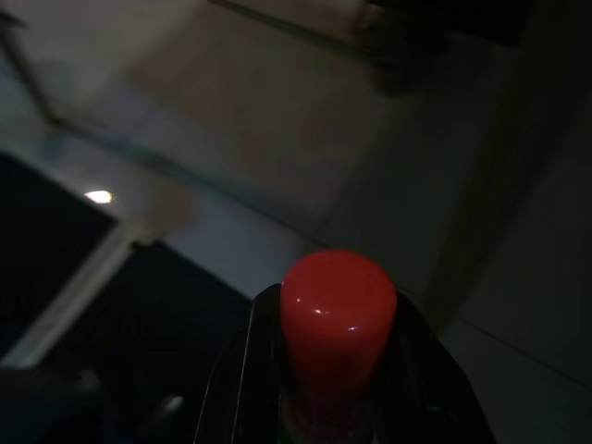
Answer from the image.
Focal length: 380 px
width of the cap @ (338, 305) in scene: 2.1 cm.
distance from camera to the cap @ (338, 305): 6.9 cm.
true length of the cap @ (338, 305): 3.3 cm.
